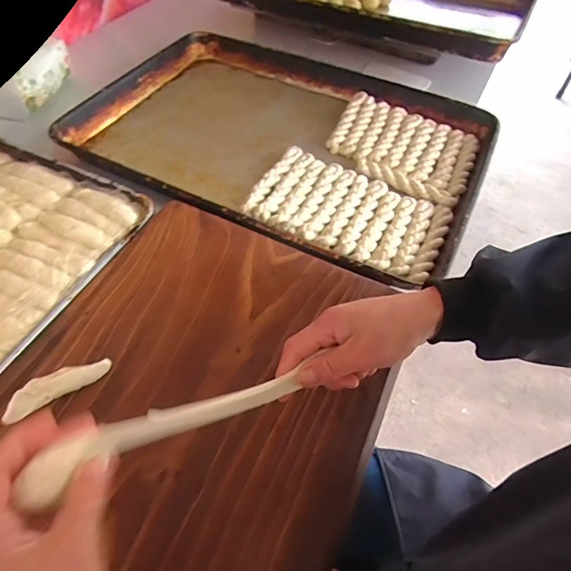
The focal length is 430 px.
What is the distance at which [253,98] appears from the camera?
807mm

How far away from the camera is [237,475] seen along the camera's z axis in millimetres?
358

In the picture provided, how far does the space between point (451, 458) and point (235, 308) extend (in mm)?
995

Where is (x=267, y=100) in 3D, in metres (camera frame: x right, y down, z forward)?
(-0.034, -0.348, 0.803)

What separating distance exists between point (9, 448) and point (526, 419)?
137.0cm

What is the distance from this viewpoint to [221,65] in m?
0.837

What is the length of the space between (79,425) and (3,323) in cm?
22.8

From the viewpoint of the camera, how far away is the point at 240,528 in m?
0.336

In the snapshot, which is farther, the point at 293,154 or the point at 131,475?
the point at 293,154

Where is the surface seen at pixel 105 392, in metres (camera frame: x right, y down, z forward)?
(-0.169, 0.100, 0.401)

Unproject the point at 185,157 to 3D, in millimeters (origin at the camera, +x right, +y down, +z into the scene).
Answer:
(-161, -207, 691)

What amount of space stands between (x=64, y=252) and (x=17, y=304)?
80 millimetres

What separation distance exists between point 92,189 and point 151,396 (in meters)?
0.312

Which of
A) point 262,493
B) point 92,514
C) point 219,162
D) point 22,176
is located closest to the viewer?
point 92,514

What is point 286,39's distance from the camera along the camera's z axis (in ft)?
3.277

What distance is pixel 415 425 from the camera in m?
1.220

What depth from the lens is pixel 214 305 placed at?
0.455m

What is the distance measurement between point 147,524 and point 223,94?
713mm

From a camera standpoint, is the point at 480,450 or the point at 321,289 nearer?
the point at 321,289

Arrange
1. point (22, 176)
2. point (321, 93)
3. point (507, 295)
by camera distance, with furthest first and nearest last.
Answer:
1. point (321, 93)
2. point (22, 176)
3. point (507, 295)

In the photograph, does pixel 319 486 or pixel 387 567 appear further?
pixel 387 567

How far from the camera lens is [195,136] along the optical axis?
0.720m

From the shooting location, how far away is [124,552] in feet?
1.062
